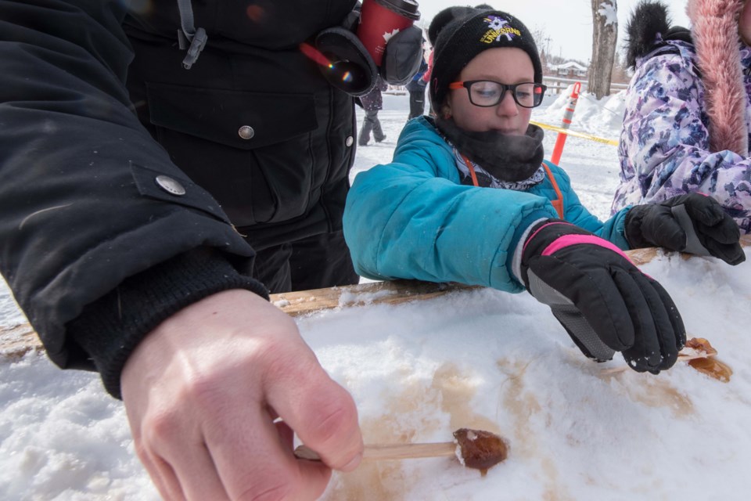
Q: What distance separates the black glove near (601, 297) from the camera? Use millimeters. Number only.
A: 390
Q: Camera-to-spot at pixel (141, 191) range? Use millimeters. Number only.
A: 290
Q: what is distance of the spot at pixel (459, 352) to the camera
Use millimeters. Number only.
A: 465
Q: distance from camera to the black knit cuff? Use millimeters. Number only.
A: 260
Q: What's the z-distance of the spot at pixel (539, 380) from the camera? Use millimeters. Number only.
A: 444
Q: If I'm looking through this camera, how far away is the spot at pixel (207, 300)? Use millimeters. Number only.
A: 263
